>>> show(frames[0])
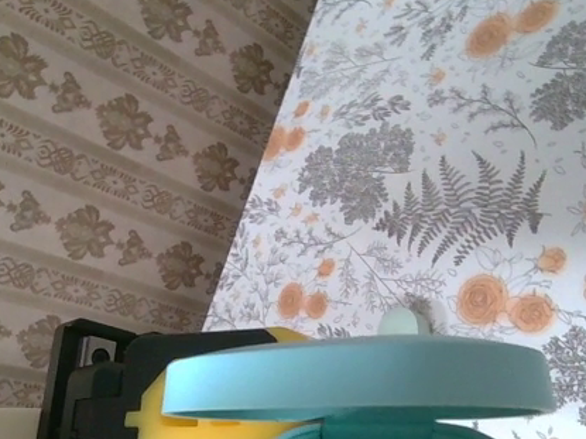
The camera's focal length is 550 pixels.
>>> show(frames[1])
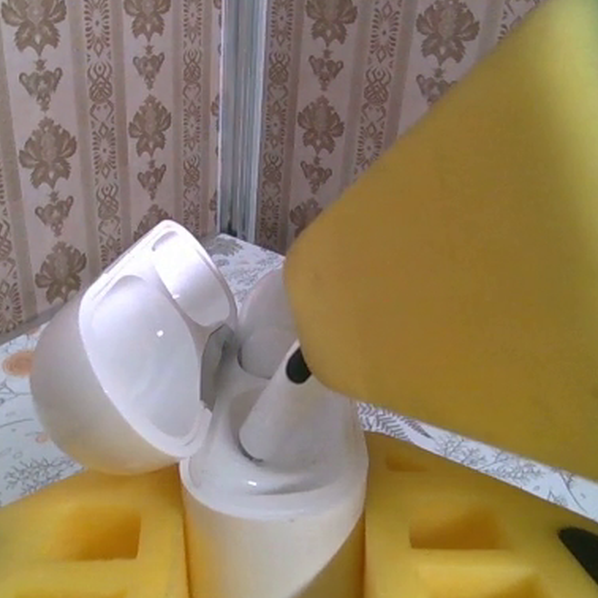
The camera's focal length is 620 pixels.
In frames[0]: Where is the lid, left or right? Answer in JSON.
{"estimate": "right"}
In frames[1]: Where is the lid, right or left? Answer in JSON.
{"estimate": "left"}
